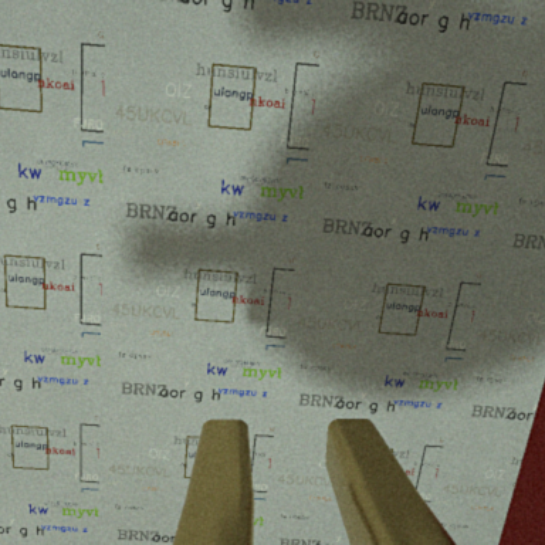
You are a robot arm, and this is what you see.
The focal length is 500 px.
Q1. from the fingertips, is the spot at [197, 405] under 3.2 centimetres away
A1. No

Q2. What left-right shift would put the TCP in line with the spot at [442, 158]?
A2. Right by 5.0 centimetres

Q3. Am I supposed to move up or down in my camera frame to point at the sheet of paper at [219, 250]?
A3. Up

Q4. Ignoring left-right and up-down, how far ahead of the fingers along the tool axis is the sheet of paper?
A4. 6.0 centimetres

